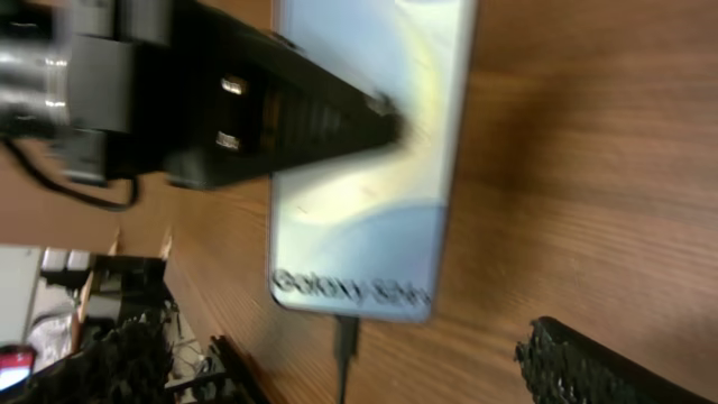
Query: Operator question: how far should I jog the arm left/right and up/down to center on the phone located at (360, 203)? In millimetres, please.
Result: Right 2 mm, up 5 mm.
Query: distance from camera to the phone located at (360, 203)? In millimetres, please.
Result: 155 mm.
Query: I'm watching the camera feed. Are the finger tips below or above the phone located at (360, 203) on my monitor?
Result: Below.
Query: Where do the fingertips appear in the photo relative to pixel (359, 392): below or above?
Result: Above.
